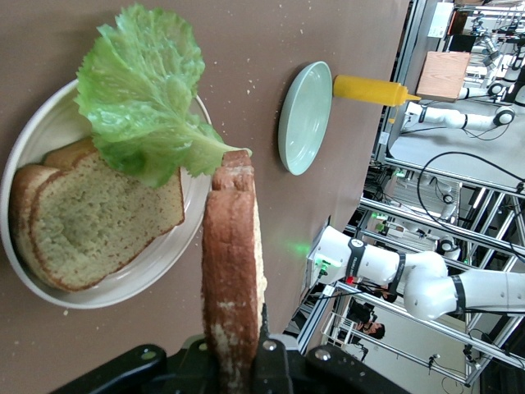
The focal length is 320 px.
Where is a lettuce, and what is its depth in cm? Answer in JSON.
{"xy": [139, 74], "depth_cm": 19.1}
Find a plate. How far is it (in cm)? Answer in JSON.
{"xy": [305, 112], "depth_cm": 58.6}
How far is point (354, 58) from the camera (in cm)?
78.6
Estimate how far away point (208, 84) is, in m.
0.335
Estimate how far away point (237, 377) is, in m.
0.106
